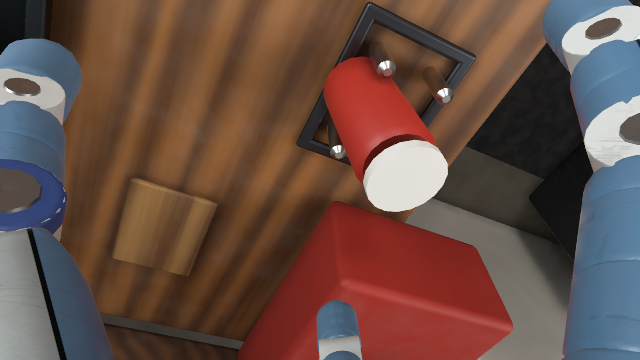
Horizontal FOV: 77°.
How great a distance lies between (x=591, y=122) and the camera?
73 mm

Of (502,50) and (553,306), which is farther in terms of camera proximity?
(553,306)

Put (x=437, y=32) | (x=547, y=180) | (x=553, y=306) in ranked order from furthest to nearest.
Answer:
(x=547, y=180), (x=553, y=306), (x=437, y=32)

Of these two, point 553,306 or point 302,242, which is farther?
point 553,306

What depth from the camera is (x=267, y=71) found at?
1.275ft

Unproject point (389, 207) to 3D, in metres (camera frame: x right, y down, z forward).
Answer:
(0.053, 0.021, 0.310)

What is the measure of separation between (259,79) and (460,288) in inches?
12.38

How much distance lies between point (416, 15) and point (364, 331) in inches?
12.54

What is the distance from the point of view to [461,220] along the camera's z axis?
1.55m

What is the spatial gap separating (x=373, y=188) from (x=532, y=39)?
0.759ft

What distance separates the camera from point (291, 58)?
0.38 meters

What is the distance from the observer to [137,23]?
0.36m

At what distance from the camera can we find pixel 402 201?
308 mm

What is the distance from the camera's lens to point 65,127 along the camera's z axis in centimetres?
41.3

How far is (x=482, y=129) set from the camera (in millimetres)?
1399

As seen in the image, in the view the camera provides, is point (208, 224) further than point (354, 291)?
Yes

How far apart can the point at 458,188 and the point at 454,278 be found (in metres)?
1.16

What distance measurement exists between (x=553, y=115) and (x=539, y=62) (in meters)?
0.22

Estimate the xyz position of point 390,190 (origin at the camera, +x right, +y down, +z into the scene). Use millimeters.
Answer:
(52, 8, 298)

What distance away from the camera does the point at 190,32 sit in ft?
1.19

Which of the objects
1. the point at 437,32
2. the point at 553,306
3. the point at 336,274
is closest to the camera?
the point at 437,32

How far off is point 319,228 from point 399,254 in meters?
0.10

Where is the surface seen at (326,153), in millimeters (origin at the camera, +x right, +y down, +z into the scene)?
(7, -29, 439)
